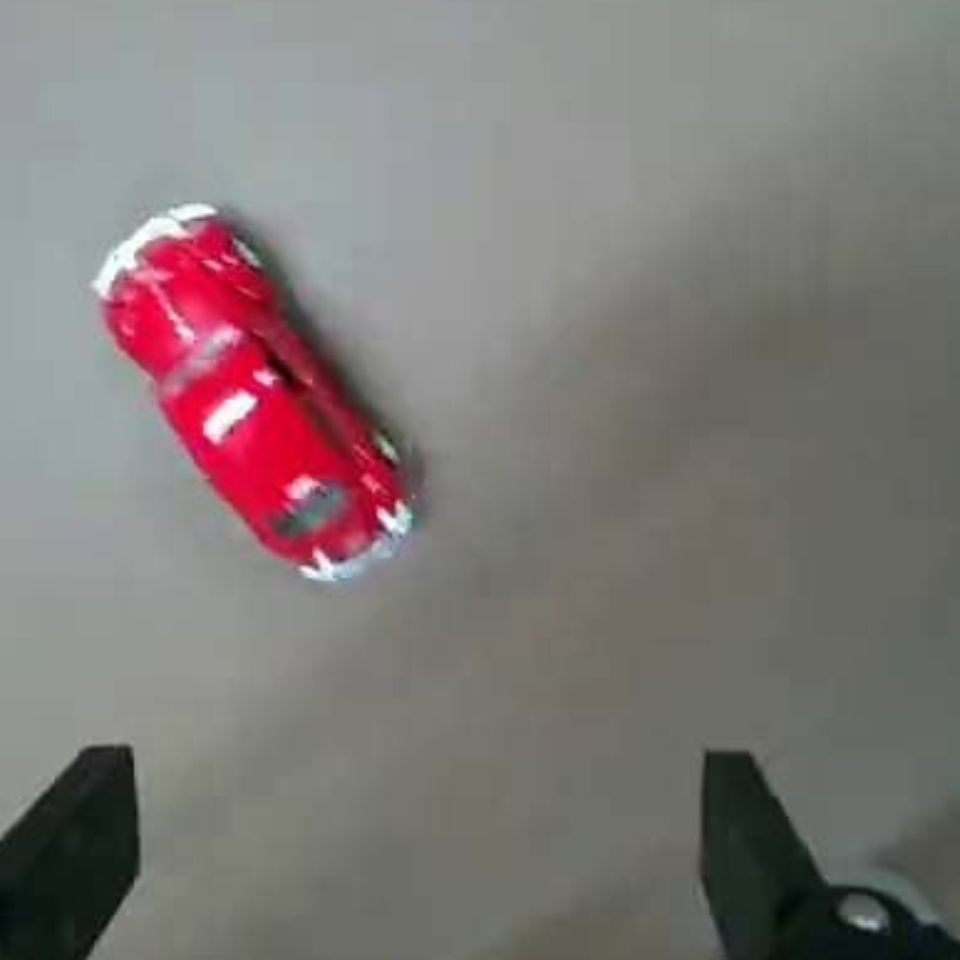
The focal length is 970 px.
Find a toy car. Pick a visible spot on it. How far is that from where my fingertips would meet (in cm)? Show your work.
Where the fingertips would meet: pixel (424, 765), depth ≈ 15.6 cm
Toy car: pixel (256, 403), depth ≈ 26.1 cm
Forward = object depth - fingertip depth = 26.1 - 15.6 = 10.5 cm
Right of the fingertips ≈ -5.1 cm
Down from the fingertips ≈ -6.4 cm
Total distance = sqrt(forward^2 + right^2 + down^2) = sqrt(10.5^2 + (-5.1)^2 + (-6.4)^2) = 13.3 cm
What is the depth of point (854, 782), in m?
0.302
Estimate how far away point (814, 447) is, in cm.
28.2
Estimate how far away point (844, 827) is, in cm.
30.5
